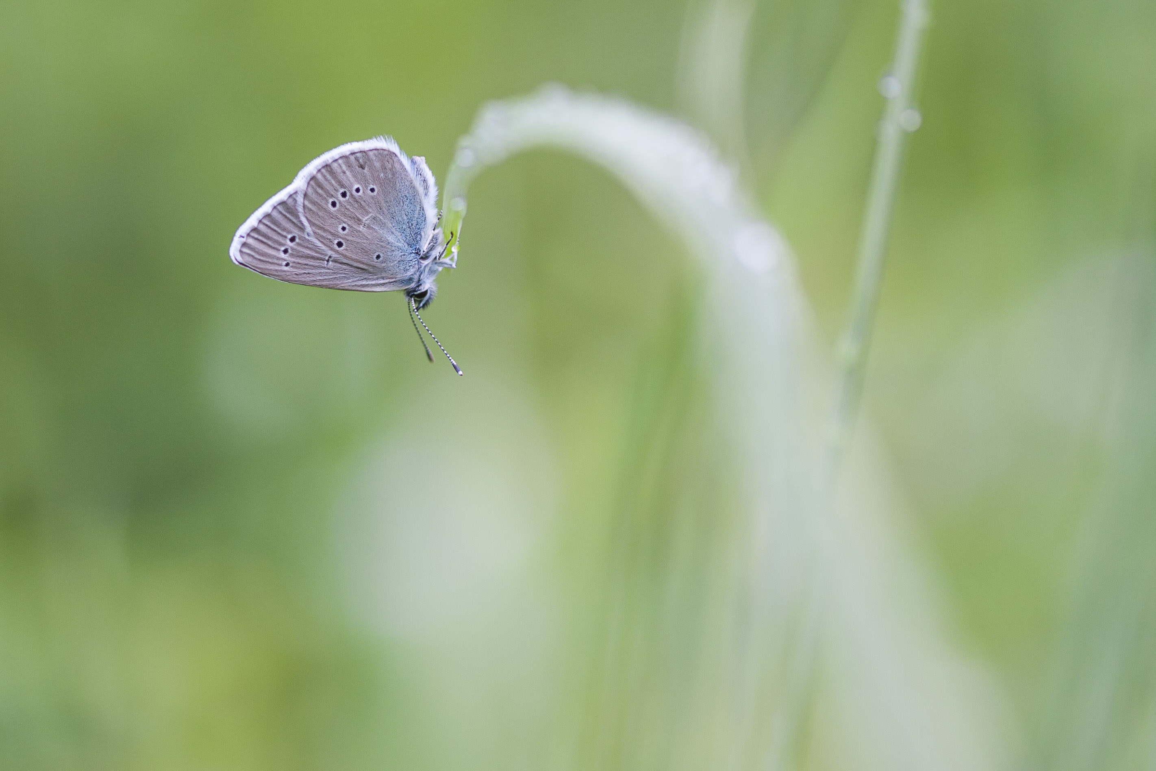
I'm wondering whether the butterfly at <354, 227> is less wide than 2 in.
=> yes
